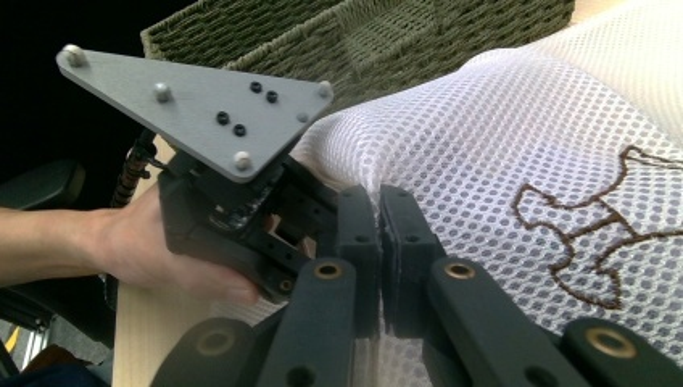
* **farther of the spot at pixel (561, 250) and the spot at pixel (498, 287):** The spot at pixel (561, 250).
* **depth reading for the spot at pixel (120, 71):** 0.114 m.
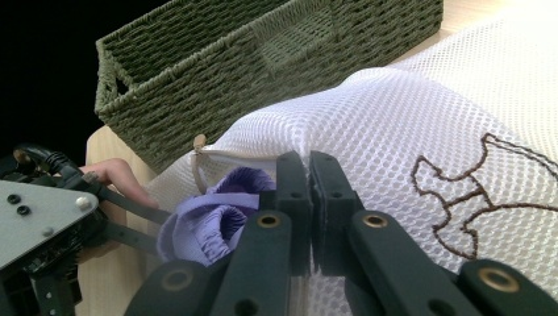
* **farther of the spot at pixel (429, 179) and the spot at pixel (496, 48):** The spot at pixel (496, 48).
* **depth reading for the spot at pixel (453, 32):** 0.341 m.
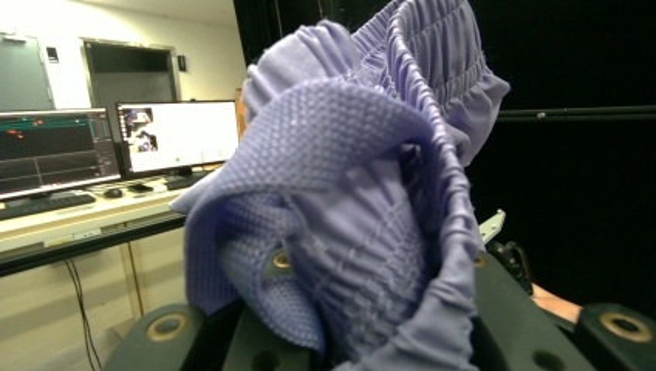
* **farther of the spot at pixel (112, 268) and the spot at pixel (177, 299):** The spot at pixel (177, 299).
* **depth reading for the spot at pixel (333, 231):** 0.061 m.
